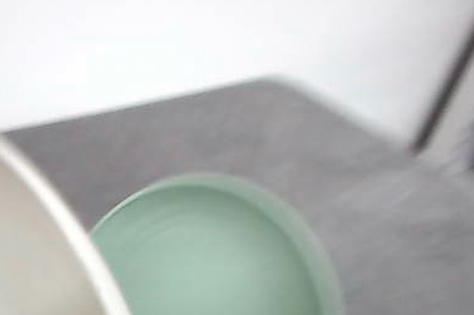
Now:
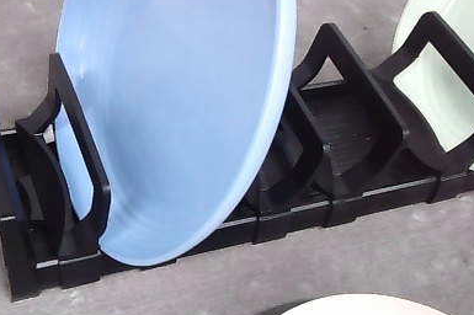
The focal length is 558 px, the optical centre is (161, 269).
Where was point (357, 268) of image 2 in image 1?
out of view
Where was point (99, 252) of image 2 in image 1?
out of view
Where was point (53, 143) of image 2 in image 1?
out of view
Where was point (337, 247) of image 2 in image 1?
out of view
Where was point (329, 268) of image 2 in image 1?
out of view
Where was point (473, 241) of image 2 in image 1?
out of view
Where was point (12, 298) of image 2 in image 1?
out of view
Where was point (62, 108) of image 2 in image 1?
out of view
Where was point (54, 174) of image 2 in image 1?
out of view
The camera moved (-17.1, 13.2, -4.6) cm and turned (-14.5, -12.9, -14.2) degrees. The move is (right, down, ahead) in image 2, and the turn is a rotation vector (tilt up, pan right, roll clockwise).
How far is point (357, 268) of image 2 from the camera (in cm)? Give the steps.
Same point in image 1: out of view, so can't triangulate
Estimated depth: about 37.8 cm
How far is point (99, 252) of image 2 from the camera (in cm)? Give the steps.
Same point in image 1: out of view, so can't triangulate
Estimated depth: about 32.6 cm
